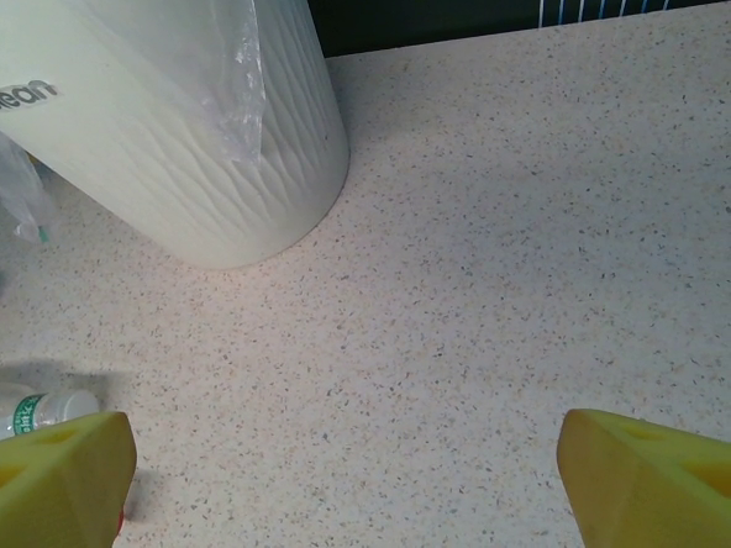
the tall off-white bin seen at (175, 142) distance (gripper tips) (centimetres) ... 24.5
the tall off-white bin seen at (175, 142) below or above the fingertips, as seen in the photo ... above
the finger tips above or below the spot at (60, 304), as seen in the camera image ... below
